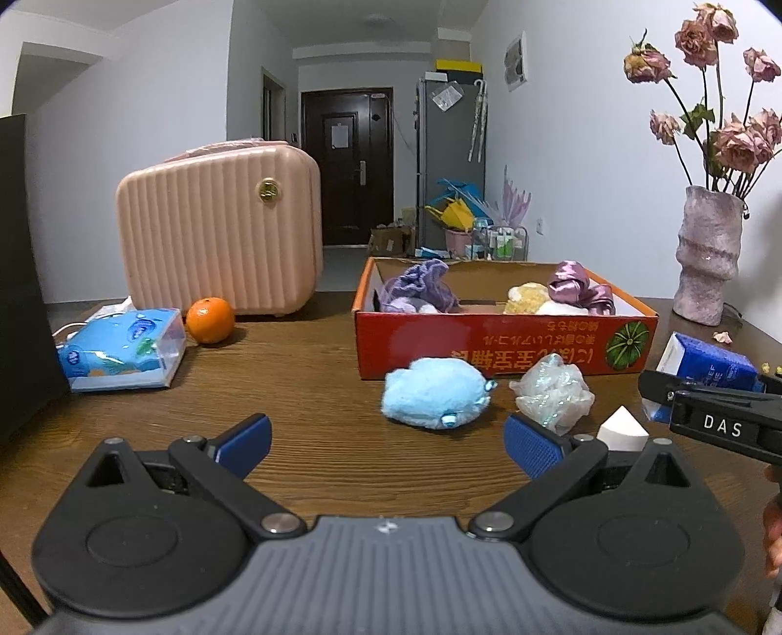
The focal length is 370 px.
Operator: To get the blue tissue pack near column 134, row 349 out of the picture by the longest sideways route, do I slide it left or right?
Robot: Right
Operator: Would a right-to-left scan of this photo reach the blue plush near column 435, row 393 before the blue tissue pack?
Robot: Yes
